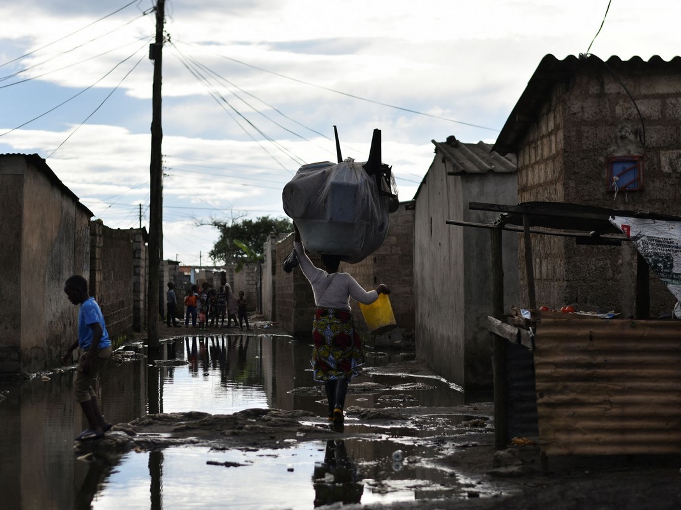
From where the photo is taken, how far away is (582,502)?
5.11 meters

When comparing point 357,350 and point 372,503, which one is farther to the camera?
point 357,350

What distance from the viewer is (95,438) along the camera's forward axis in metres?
7.56

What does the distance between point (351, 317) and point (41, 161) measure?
7.25m

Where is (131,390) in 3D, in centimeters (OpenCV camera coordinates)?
(-284, 185, 1201)

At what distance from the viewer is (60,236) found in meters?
16.0

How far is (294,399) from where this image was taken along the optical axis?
11.0m

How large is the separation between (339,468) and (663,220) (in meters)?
2.96

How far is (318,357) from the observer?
28.8 ft

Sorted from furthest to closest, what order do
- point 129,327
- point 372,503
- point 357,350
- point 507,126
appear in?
point 129,327 > point 507,126 > point 357,350 > point 372,503

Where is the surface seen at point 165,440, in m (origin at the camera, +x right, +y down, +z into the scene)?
(-1.54, 1.63, 7.76)

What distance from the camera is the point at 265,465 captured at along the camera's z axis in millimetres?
6731

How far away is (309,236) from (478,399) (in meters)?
3.76

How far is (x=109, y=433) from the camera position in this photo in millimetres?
7804

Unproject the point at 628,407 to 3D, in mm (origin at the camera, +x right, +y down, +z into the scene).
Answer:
(1981, 1050, 6083)

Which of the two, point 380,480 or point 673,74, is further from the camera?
point 673,74

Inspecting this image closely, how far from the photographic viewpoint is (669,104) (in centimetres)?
920

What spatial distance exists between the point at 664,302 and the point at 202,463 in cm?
493

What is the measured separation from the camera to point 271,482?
20.0 feet

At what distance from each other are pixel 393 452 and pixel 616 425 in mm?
1944

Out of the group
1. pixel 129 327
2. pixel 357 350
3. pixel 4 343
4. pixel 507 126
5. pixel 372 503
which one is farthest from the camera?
pixel 129 327

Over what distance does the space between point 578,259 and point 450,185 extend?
4.26 metres
